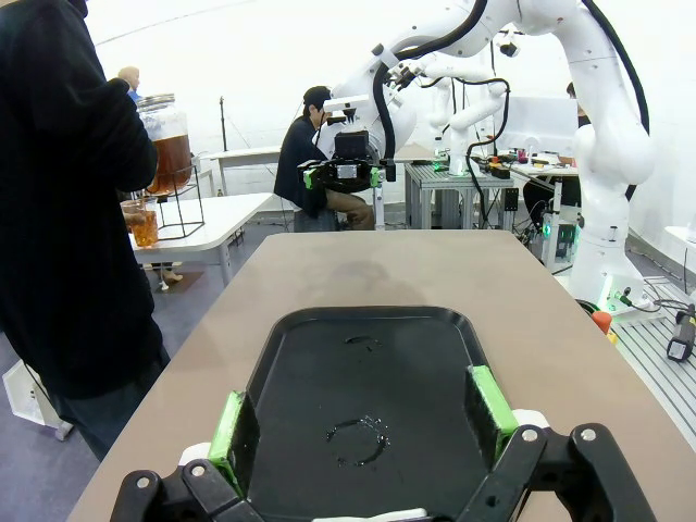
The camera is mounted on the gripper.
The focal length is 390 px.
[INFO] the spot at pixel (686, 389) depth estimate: 0.49 m
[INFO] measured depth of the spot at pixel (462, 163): 2.41 m
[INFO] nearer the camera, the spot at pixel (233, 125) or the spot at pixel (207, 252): the spot at pixel (207, 252)
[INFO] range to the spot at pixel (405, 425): 0.37 m
